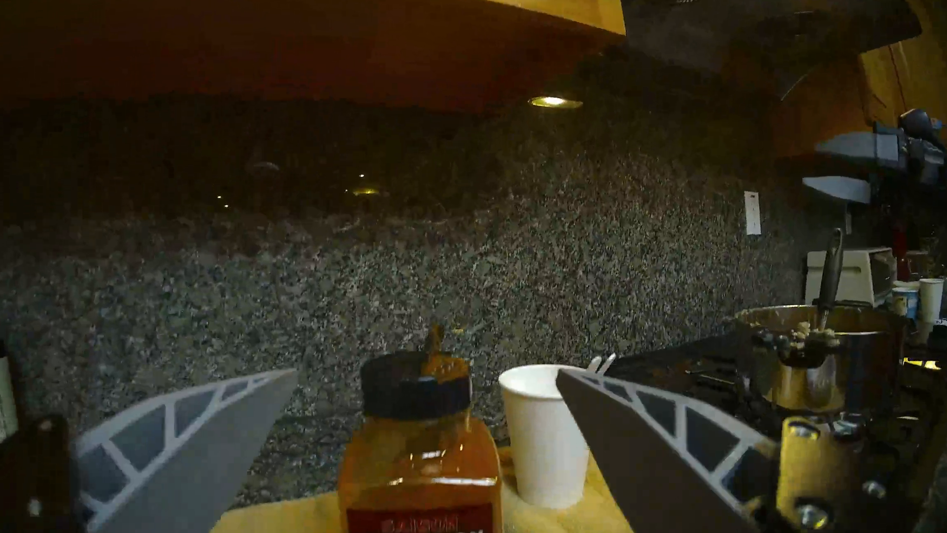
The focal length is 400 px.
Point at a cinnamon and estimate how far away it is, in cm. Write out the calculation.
Pixel: (421, 508)
Edge pixels: (339, 500), (501, 500)
Size in the image = 501 - 339 = 162 px
True size: about 7.0 cm
Depth = focal length * true size / size in the image = 400 * 7.0 / 162 = 17.3 cm
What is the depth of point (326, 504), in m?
0.343
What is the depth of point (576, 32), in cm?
40.3
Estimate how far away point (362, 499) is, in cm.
16.3
